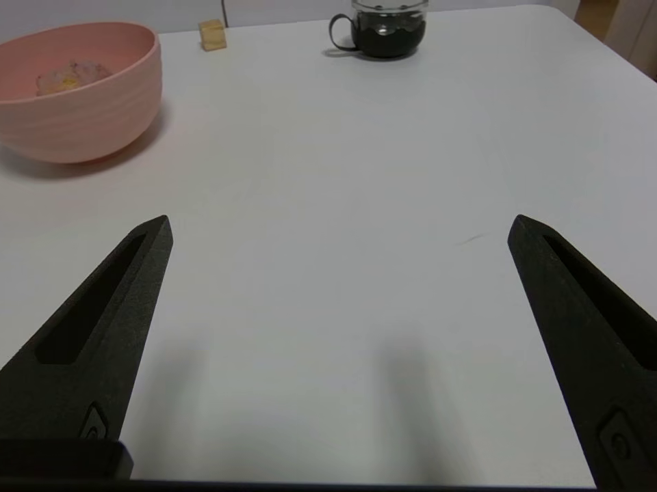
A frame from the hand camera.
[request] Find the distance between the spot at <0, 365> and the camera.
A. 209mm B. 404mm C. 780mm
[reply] A
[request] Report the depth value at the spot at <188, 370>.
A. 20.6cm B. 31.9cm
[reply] A
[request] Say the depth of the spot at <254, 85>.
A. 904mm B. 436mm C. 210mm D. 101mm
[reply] B
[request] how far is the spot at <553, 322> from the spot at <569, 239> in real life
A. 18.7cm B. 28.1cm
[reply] A
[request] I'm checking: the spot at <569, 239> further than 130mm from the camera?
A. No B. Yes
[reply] B
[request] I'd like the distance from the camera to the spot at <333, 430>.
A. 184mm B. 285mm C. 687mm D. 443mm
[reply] A
